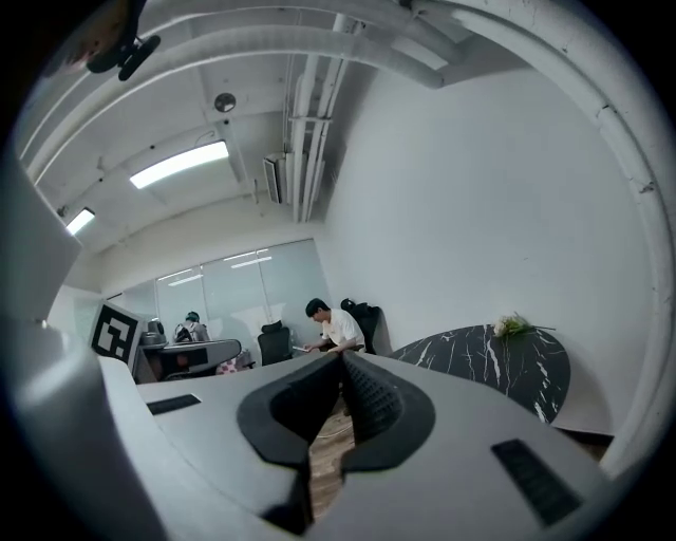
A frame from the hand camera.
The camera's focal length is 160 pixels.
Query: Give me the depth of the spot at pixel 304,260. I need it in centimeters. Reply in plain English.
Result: 309 centimeters or so.
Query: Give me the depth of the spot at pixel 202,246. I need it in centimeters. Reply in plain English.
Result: 260 centimeters or so.
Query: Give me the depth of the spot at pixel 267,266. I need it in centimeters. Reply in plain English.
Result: 288 centimeters or so.
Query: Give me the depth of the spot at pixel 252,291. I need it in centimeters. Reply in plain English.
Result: 272 centimeters or so.
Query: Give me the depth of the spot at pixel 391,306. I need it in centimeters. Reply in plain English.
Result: 164 centimeters or so.
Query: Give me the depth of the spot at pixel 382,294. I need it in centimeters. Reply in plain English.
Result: 176 centimeters or so.
